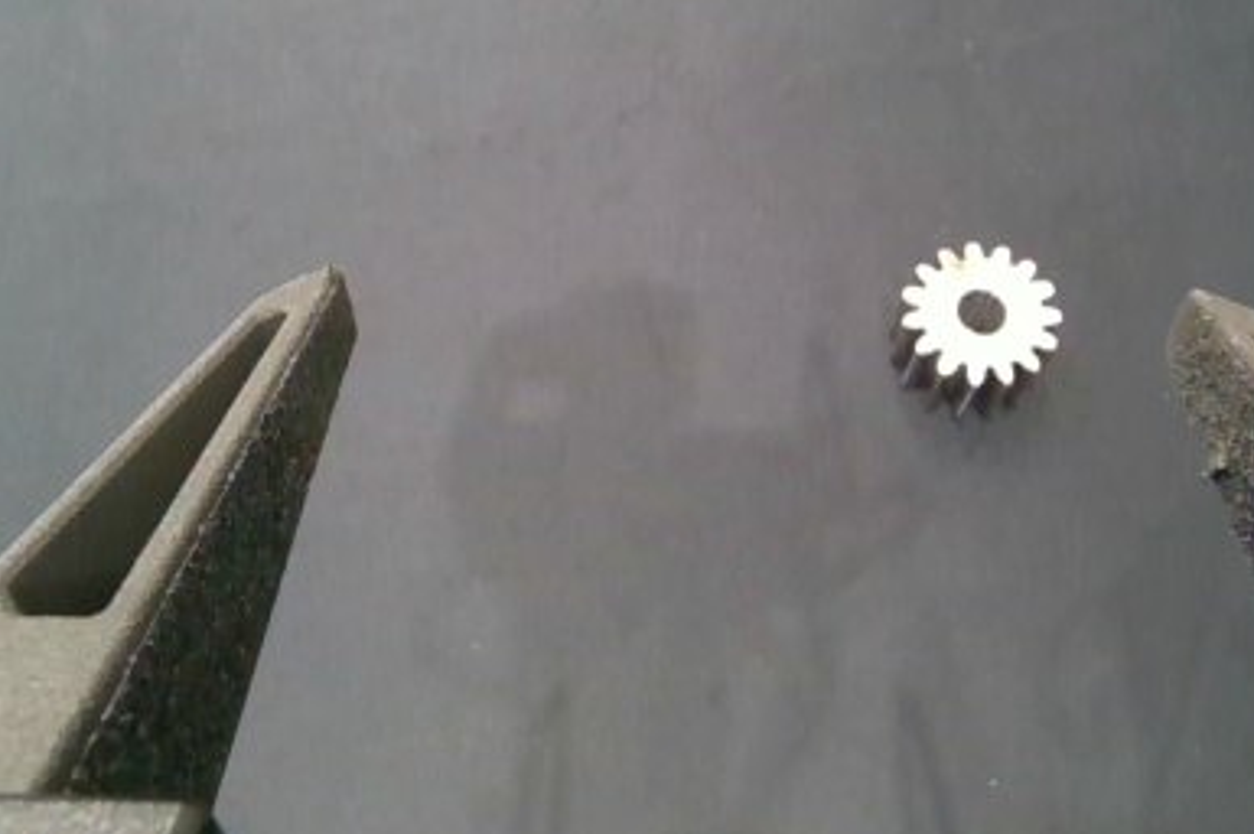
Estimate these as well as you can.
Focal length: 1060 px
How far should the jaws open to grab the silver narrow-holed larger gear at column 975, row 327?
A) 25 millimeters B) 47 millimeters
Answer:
B
